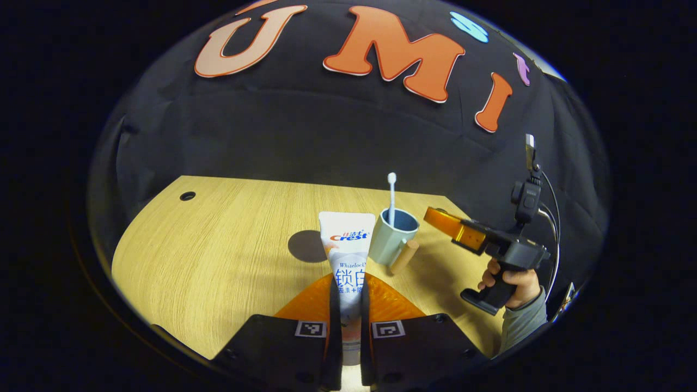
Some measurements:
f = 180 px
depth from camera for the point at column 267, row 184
approx. 64.1 cm
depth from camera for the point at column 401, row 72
approx. 42.5 cm
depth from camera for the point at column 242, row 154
approx. 56.5 cm
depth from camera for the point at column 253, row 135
approx. 52.6 cm
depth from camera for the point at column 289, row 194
approx. 62.1 cm
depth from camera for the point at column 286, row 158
approx. 62.1 cm
